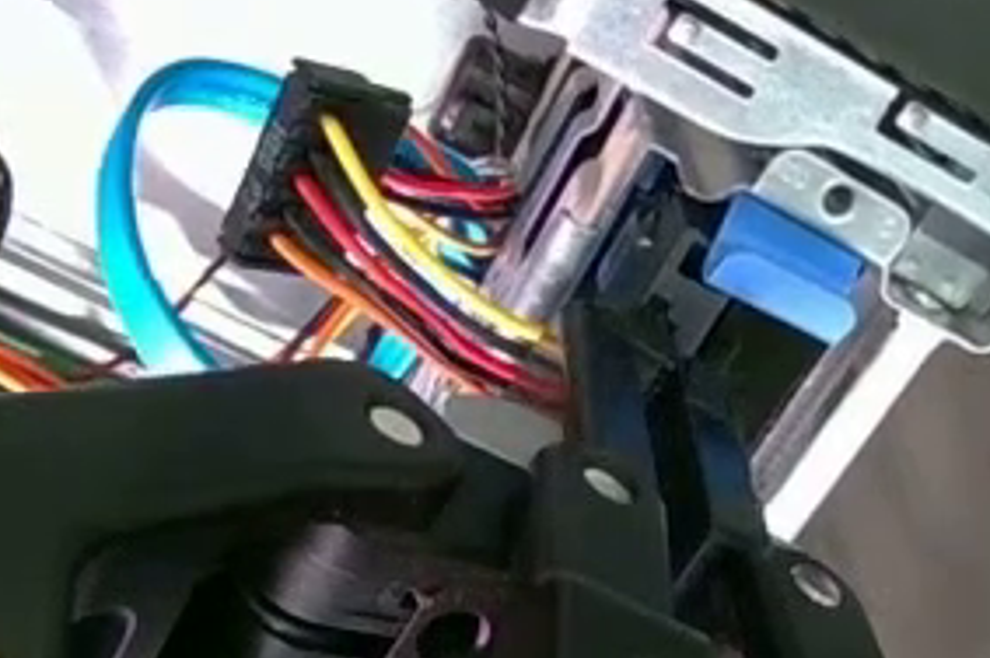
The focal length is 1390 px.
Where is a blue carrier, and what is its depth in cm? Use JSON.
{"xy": [764, 278], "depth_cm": 14.7}
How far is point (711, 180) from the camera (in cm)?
14.6
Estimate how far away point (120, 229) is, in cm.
15.6
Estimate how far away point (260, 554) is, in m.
0.104
